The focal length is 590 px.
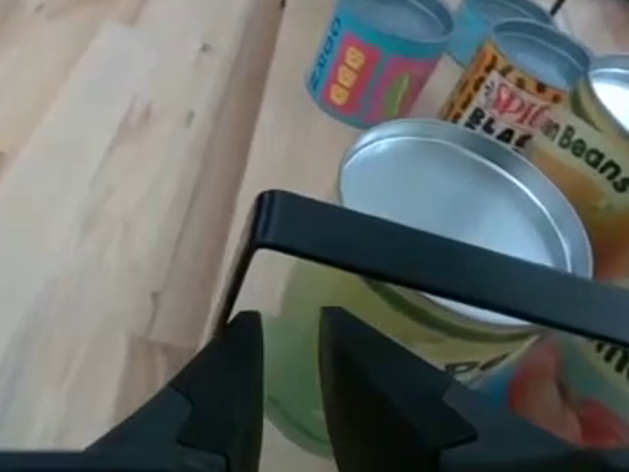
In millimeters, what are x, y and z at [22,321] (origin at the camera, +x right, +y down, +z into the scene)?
(-132, 39, 247)

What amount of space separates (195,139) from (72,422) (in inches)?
7.34

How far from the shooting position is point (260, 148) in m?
0.35

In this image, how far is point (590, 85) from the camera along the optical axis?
0.22 m

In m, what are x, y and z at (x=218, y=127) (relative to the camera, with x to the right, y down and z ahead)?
(-0.062, -0.069, 0.367)

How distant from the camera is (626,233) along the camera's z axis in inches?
8.80

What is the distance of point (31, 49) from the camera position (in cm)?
35.7

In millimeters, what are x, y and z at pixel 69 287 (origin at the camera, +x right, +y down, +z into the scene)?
(-117, 25, 265)

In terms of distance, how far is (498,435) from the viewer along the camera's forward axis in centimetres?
6.3

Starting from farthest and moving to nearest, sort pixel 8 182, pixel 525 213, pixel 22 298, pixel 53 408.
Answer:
pixel 8 182 > pixel 22 298 > pixel 53 408 > pixel 525 213

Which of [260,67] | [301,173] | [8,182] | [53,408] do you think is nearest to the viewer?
[53,408]

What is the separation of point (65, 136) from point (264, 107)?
0.12 metres

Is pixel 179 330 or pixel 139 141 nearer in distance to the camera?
pixel 179 330

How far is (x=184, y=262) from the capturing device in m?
0.30

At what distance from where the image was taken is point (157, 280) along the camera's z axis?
28.4 centimetres

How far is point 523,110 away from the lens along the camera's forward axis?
1.029ft

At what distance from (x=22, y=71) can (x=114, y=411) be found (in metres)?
0.23

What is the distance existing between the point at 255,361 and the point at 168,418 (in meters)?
0.02

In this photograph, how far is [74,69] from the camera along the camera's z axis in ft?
1.18

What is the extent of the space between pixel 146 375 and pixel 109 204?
0.10 m

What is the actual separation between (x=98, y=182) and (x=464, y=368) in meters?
0.23

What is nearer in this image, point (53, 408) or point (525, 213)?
point (525, 213)

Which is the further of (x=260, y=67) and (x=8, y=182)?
(x=260, y=67)
